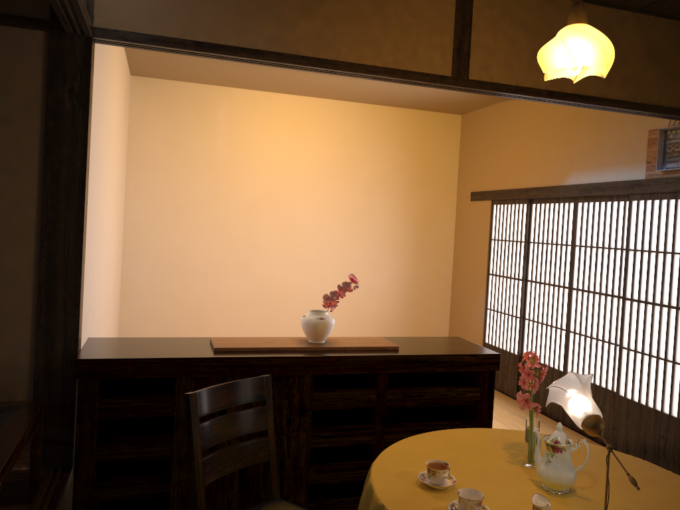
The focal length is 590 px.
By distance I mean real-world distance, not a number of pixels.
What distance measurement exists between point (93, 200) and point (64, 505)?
1628 mm

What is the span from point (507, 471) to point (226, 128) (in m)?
4.94

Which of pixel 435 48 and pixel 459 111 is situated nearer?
pixel 435 48

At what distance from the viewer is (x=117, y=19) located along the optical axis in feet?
9.02

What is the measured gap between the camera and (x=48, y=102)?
2.67 m

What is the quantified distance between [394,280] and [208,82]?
3.06 m

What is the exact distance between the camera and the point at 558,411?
529cm

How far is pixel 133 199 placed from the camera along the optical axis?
20.1 ft

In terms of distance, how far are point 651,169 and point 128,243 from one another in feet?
16.0

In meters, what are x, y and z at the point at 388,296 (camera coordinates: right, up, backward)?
(0.58, -0.70, -7.00)

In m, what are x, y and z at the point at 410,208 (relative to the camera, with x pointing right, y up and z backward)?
(0.85, 0.35, -7.04)

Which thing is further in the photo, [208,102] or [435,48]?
[208,102]

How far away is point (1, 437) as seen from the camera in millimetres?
2195

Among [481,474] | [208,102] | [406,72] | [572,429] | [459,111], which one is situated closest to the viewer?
[481,474]

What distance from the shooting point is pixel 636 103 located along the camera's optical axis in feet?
11.8

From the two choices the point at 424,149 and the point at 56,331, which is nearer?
the point at 56,331

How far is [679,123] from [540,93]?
1391 mm

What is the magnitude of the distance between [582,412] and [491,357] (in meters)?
0.67

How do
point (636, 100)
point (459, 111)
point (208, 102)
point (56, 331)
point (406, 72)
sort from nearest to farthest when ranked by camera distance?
1. point (56, 331)
2. point (406, 72)
3. point (636, 100)
4. point (208, 102)
5. point (459, 111)

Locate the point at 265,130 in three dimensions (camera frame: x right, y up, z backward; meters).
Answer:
(-0.83, 1.19, -6.51)

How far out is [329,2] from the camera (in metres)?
3.04

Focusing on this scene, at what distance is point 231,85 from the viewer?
20.7ft

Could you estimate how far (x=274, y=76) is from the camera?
5774 millimetres
